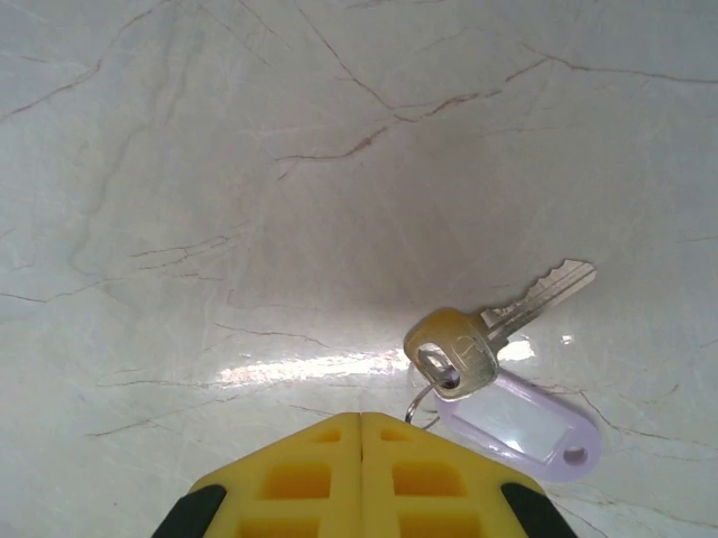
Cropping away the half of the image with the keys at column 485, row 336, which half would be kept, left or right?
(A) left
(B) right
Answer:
(A)
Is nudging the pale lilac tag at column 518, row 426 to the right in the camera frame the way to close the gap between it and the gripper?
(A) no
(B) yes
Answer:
(A)
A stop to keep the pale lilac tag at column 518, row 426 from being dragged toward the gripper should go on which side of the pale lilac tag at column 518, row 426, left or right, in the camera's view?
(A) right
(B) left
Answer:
(B)
